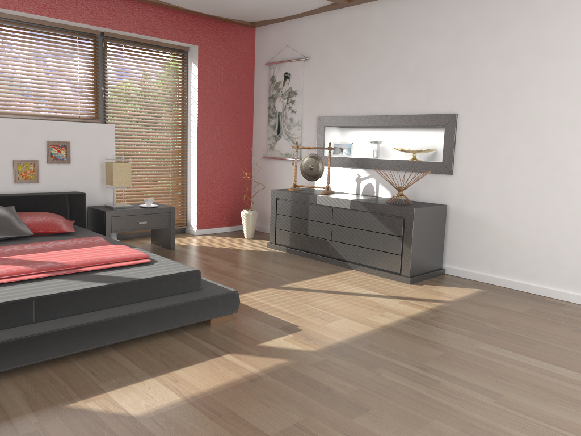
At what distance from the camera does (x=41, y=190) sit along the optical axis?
4484mm

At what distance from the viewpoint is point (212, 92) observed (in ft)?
18.7

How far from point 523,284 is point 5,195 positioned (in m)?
4.21

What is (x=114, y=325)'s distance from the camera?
98.0 inches

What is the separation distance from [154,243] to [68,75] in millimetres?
1810

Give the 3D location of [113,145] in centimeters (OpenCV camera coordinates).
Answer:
(-171, -71, 488)

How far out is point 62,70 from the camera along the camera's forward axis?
474 cm

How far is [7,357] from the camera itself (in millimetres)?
2163

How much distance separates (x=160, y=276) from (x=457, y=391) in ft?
5.38

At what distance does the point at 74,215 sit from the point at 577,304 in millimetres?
4160

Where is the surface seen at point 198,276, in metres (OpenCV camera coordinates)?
(-0.54, 0.35, 2.98)

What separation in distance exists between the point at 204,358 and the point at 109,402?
1.79 feet

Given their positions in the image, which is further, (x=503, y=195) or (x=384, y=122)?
(x=384, y=122)

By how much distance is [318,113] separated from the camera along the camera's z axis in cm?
536

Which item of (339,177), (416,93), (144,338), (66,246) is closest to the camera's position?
(144,338)

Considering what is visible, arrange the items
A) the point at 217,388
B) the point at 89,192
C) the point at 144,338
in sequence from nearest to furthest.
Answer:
the point at 217,388 < the point at 144,338 < the point at 89,192

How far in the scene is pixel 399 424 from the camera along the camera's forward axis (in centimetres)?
195

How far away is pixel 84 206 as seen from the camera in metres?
4.57

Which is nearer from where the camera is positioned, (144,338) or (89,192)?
(144,338)

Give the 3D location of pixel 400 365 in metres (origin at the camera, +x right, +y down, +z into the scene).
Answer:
(0.55, 0.73, 2.49)

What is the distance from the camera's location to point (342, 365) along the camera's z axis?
2461 mm

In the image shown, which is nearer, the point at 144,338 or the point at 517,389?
the point at 517,389

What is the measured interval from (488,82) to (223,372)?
3.09m
